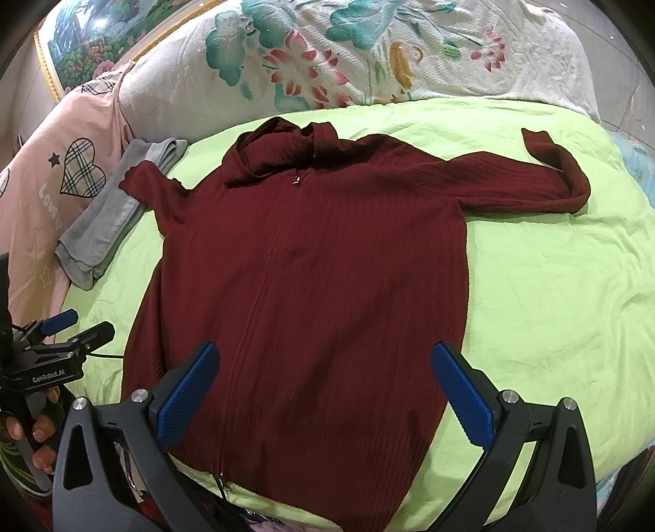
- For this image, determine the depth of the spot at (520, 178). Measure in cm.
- Estimated at 26.4 cm.
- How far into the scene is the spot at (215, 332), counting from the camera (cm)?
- Its depth is about 25.5 cm.
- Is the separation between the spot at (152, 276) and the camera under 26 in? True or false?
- True
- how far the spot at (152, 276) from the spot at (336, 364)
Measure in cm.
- 31.6 cm
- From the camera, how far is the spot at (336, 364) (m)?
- 0.201 m, roughly.
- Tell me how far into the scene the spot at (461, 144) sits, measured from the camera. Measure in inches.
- About 13.3 in from the camera.
